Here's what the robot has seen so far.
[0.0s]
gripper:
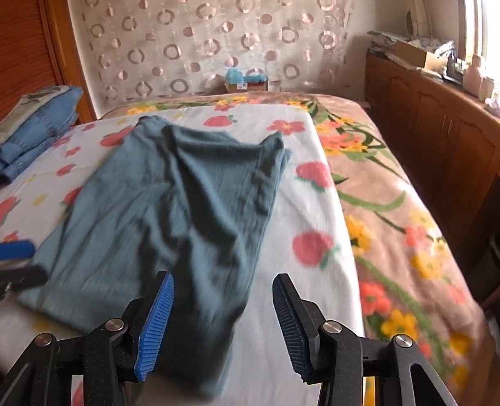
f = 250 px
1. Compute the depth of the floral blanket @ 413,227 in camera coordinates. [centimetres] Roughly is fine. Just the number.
53
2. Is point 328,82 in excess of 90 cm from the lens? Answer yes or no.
yes
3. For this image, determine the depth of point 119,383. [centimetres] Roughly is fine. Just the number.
5
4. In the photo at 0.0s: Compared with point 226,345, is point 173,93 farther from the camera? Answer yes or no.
yes
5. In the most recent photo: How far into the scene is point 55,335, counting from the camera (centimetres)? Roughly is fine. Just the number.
12
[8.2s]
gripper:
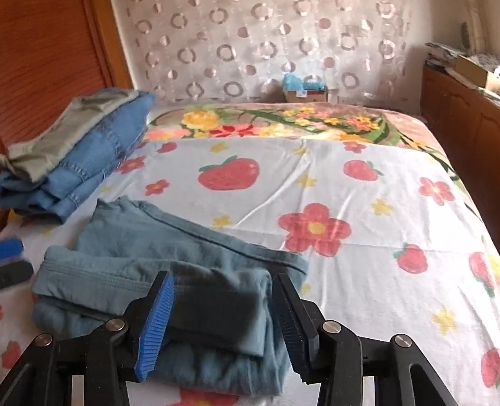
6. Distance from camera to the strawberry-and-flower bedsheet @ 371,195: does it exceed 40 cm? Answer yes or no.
no
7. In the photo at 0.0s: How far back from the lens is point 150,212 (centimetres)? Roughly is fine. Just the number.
21
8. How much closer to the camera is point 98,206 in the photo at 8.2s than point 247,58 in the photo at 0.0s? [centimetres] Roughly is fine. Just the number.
156
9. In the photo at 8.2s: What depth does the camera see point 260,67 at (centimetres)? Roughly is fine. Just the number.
178
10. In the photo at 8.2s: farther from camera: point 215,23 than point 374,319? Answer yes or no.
yes
